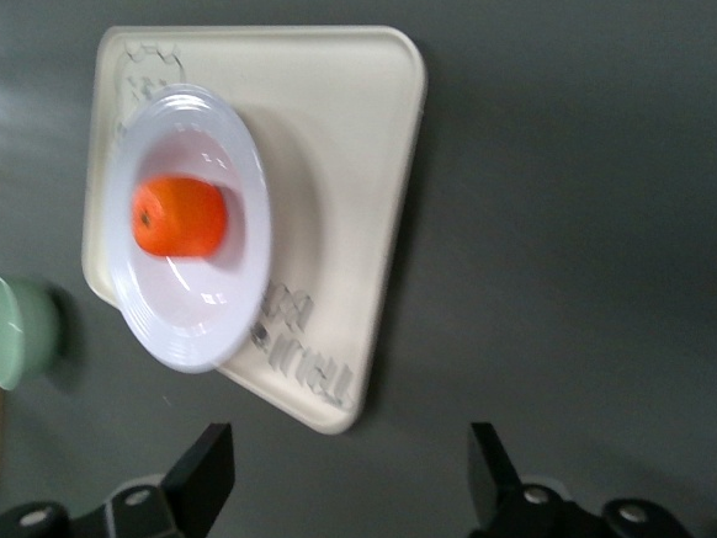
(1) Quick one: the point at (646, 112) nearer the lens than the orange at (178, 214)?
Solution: Yes.
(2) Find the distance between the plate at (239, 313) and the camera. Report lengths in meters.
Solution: Around 0.361 m.
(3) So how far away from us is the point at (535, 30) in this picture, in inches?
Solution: Around 9.7 in.
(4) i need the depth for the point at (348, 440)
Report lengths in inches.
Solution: Around 13.1 in.
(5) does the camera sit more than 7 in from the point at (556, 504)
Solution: No.
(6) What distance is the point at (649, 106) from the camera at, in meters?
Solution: Around 0.218 m.
